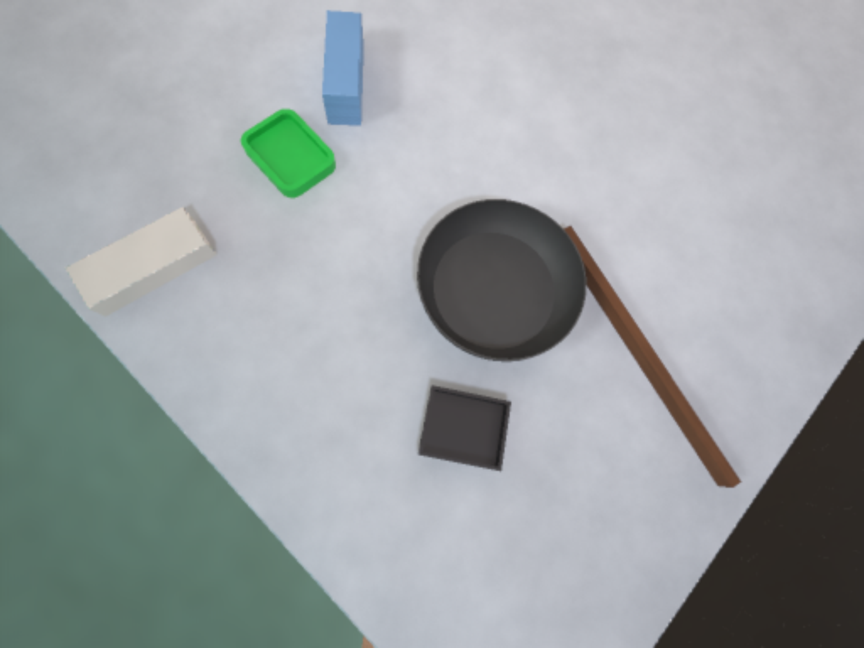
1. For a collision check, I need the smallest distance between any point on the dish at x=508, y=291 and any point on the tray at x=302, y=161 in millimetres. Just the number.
122
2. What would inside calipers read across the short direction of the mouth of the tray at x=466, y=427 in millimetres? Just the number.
51
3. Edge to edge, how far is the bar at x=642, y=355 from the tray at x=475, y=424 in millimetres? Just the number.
125
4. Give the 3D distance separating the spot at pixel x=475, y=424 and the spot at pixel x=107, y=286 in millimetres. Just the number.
321
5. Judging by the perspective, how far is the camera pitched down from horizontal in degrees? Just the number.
74
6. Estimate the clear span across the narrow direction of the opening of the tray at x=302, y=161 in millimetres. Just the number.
50
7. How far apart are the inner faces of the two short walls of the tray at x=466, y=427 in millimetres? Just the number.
62
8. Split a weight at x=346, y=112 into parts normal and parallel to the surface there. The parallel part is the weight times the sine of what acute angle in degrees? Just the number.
90
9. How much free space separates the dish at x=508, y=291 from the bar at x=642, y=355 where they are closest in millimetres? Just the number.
15
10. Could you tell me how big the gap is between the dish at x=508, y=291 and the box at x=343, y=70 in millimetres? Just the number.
141
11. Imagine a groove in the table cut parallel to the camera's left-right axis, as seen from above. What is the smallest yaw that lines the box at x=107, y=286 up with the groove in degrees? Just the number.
36
